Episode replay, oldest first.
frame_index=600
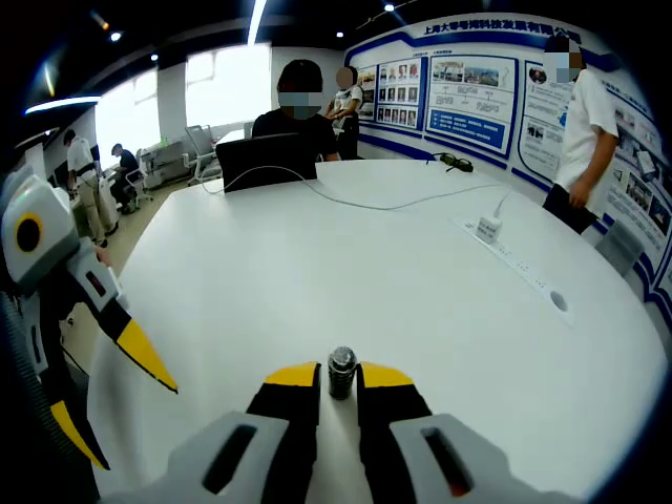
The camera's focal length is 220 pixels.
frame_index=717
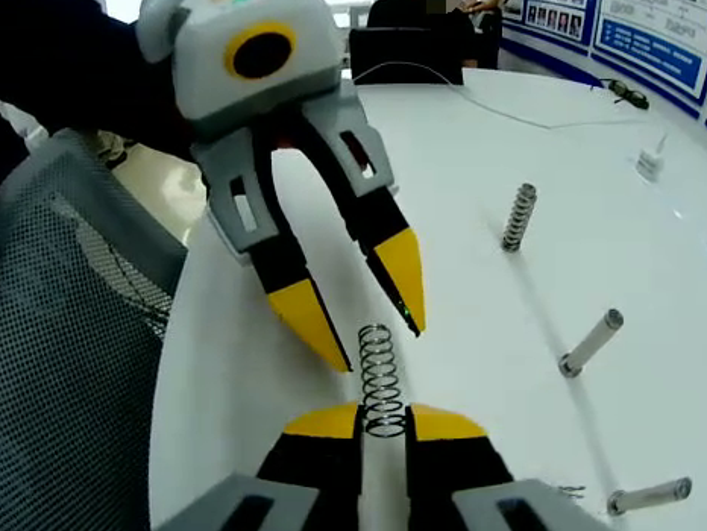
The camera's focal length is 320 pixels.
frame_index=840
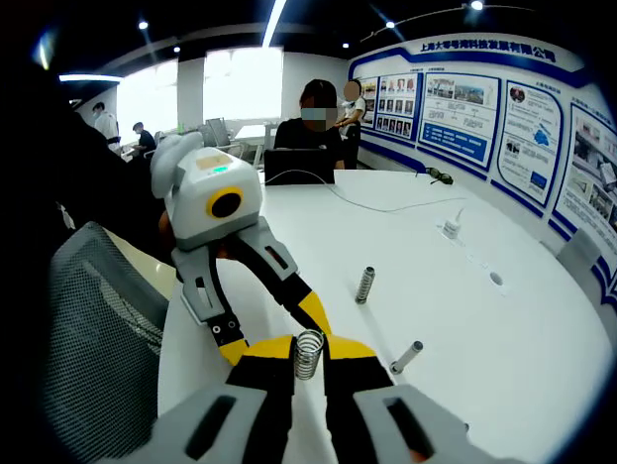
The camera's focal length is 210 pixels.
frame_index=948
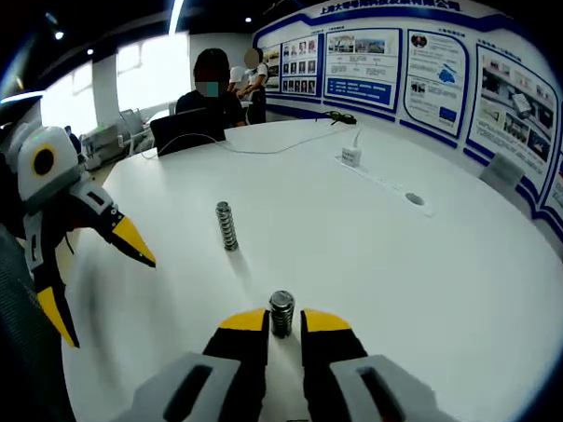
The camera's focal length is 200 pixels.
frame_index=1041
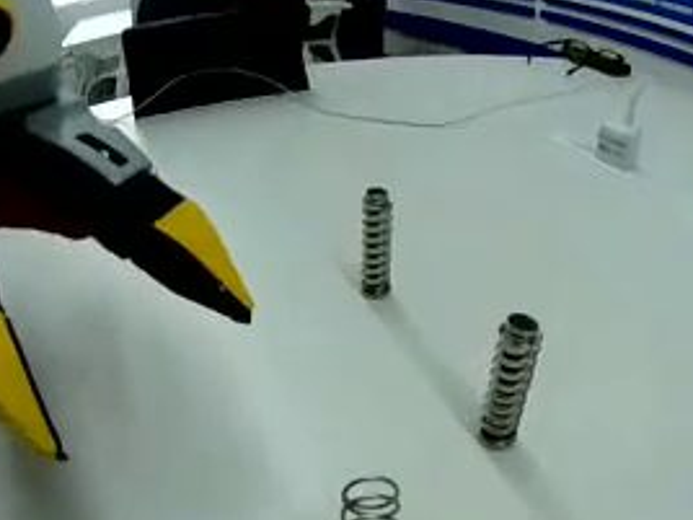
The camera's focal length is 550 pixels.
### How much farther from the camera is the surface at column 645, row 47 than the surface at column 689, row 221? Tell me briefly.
1710 mm behind.

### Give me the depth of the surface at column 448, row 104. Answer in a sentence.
It's about 628 mm away.

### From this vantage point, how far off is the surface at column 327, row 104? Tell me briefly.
Maybe 622 mm.

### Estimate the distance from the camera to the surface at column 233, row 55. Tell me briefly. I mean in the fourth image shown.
Close to 3417 mm.

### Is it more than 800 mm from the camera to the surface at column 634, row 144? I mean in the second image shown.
No

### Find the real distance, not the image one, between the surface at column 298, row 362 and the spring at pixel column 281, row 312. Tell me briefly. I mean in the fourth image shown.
Roughly 56 mm in a straight line.

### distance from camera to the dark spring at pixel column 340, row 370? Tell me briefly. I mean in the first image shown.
Somewhere near 101 mm.

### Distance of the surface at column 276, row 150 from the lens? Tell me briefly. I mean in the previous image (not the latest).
Maybe 483 mm.

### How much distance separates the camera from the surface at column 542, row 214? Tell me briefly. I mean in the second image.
Roughly 260 mm.

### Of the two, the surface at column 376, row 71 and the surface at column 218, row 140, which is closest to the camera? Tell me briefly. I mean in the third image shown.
Looks like the surface at column 218, row 140.

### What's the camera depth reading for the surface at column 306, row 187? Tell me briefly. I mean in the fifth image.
414 mm, roughly.

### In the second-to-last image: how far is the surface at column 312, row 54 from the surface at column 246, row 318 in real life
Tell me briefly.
3283 mm

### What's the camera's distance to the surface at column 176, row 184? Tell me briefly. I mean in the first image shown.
About 3158 mm.

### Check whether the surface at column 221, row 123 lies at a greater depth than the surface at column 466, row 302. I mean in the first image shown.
Yes

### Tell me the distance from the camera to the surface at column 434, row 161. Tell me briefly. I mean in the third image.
Approximately 2221 mm.

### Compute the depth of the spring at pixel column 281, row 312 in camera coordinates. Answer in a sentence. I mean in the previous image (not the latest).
That's 106 mm.

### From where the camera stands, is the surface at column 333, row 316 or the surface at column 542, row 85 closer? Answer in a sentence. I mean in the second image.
That's the surface at column 333, row 316.

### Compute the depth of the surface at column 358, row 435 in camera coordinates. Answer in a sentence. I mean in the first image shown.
The surface at column 358, row 435 sits about 112 mm away.

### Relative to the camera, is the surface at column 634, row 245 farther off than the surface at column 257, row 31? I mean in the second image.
Yes

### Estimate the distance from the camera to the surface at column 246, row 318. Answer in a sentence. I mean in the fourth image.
Its depth is about 85 mm.

